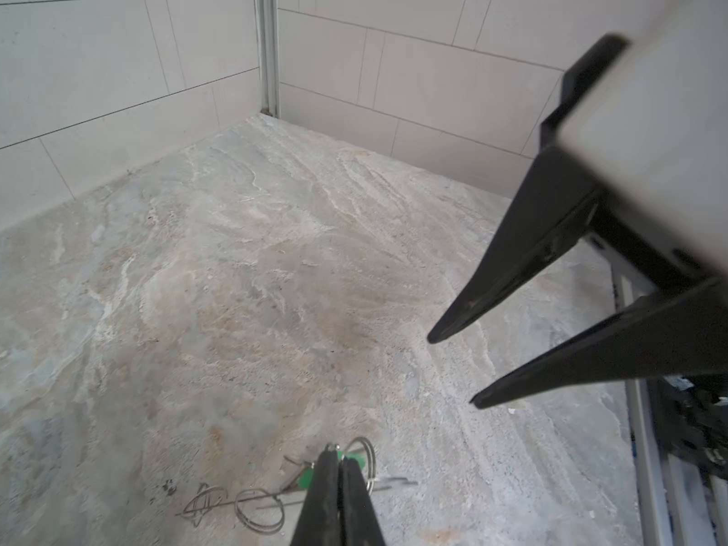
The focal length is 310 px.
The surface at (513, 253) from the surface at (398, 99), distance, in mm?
roughly 615 mm
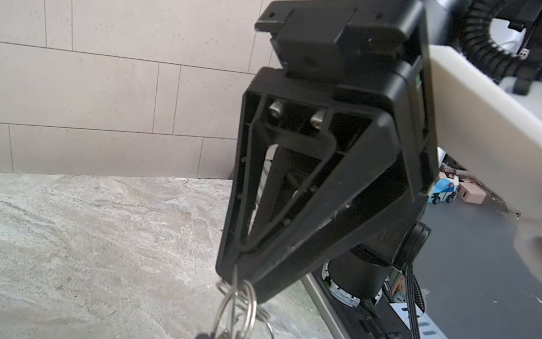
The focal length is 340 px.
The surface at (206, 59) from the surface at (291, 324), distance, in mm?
roughly 408 mm
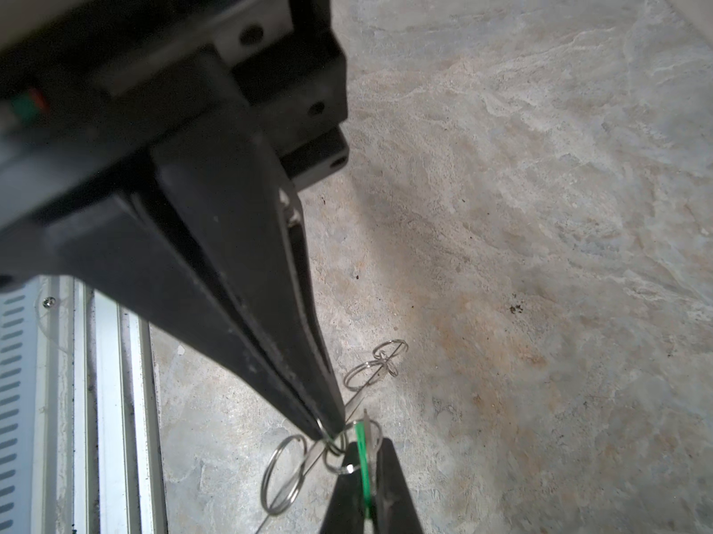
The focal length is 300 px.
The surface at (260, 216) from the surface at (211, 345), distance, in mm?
roughly 31 mm
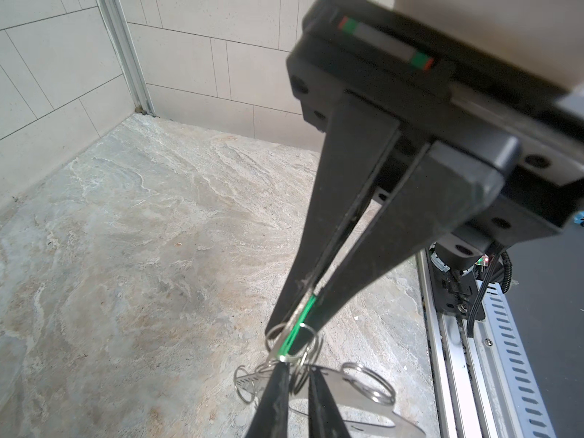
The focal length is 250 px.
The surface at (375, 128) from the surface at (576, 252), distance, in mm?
roughly 671 mm
